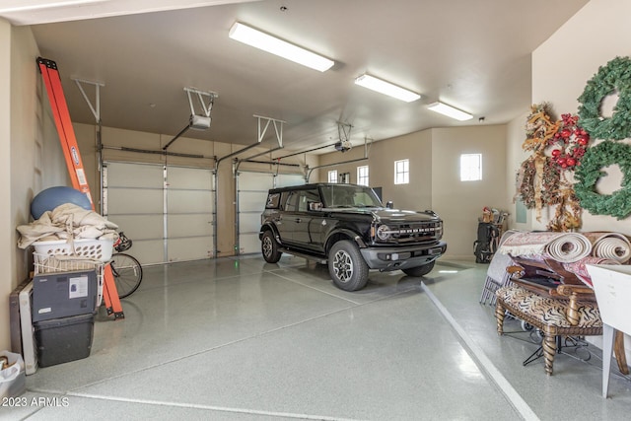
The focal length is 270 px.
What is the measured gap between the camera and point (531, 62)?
3.52 meters

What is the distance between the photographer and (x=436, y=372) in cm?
212

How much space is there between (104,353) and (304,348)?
1.80 meters

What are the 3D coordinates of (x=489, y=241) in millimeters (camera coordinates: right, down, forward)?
(3848, 676, 6012)

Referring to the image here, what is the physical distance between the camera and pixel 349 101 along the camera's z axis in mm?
4941

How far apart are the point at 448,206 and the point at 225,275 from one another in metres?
5.50

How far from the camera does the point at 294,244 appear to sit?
567 cm

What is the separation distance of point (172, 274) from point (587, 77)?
6.84 m

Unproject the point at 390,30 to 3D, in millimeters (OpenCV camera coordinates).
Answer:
(808, -1934, 2914)

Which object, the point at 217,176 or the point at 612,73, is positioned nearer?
the point at 612,73

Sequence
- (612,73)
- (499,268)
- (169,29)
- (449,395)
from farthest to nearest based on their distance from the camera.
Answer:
1. (499,268)
2. (169,29)
3. (612,73)
4. (449,395)

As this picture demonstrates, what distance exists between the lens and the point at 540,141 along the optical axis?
116 inches

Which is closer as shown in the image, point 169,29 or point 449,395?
point 449,395

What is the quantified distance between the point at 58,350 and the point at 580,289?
4.11 metres

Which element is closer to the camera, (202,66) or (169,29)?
(169,29)

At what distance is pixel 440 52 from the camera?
3385 mm

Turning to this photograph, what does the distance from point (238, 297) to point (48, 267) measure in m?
2.20

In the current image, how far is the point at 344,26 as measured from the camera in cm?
283

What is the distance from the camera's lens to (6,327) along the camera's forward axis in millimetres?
2076

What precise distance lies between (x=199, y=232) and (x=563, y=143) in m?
7.64

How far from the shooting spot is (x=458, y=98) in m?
4.91

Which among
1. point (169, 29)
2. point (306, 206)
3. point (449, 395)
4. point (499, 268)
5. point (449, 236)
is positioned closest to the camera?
point (449, 395)

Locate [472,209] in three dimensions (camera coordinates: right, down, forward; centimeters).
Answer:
(387, -2, 669)
